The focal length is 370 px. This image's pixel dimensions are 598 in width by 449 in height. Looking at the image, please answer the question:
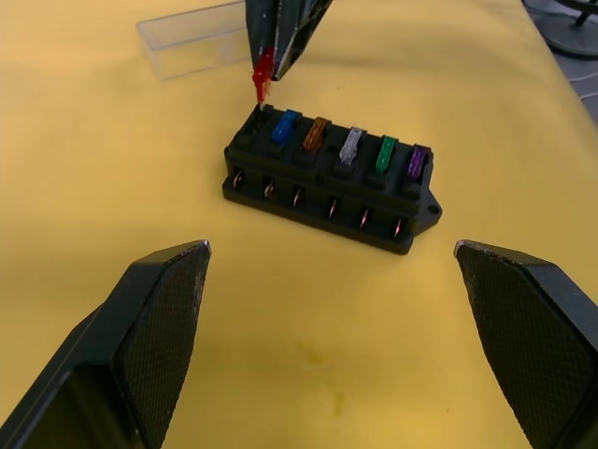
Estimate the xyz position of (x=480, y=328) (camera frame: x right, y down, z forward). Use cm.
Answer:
(4.6, 2.7, 9.0)

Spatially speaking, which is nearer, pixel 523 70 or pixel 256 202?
pixel 256 202

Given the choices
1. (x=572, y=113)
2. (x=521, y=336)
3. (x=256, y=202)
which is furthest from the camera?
(x=572, y=113)

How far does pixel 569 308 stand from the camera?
0.207ft

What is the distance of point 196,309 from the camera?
90 mm

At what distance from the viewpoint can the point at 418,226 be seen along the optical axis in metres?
0.17

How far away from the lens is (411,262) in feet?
0.57

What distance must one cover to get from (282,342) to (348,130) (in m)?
0.10

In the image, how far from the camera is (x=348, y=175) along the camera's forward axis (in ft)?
0.52

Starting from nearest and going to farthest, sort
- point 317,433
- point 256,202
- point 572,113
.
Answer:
point 317,433, point 256,202, point 572,113

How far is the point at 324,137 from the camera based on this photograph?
17.2cm

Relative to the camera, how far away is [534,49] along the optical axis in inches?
11.41

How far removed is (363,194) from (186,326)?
0.331 ft

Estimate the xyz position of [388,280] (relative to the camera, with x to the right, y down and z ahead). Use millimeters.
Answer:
(42, 28, 168)

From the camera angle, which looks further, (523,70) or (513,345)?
(523,70)

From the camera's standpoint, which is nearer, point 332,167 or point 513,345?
point 513,345

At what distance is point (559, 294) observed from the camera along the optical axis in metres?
0.07

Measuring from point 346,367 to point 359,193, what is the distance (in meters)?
0.07

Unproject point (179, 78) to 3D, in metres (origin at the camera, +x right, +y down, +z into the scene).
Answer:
(-0.076, -0.092, 0.236)

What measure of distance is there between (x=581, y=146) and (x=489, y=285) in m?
0.20

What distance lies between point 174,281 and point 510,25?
1.195 feet

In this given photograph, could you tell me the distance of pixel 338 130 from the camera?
0.17 meters

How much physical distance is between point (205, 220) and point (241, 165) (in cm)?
3.4
